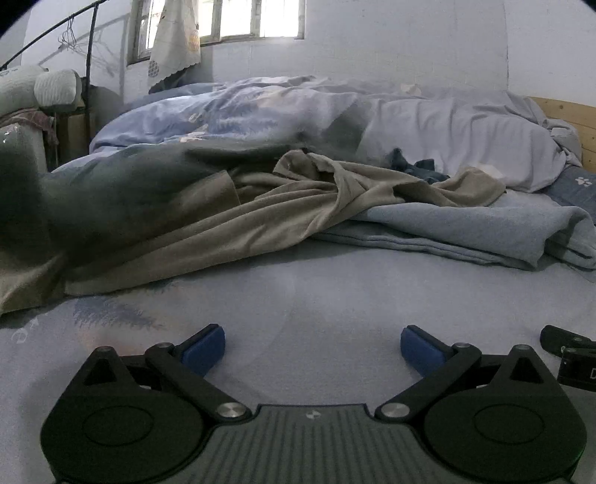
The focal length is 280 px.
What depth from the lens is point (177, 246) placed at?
0.185 metres

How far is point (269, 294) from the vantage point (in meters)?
0.184

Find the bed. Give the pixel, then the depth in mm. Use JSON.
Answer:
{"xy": [317, 298], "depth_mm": 182}

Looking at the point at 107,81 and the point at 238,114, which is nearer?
the point at 238,114

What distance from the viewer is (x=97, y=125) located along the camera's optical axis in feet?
3.319

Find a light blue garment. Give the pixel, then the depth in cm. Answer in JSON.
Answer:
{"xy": [466, 227], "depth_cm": 21.8}

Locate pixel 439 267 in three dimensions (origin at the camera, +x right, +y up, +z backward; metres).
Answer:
(0.108, -0.005, -0.219)

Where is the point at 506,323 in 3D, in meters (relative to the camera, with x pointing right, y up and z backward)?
(0.141, -0.045, -0.163)

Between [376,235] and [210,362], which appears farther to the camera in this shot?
[376,235]

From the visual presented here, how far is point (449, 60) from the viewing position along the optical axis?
101.4 cm

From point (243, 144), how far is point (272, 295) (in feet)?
0.513

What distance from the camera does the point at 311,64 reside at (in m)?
1.049

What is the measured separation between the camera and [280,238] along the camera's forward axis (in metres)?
0.206

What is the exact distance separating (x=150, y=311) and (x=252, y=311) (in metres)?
0.069

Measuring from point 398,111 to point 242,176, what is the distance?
0.733 meters

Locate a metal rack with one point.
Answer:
(91,56)

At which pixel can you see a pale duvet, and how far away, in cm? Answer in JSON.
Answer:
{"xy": [428, 130], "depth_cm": 72.3}

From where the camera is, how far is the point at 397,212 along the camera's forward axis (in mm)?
232

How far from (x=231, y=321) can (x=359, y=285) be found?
91mm

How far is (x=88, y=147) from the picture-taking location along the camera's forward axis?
95.2 cm

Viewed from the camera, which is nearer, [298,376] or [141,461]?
[141,461]

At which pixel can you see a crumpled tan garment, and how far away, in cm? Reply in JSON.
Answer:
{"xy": [261, 220], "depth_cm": 20.7}
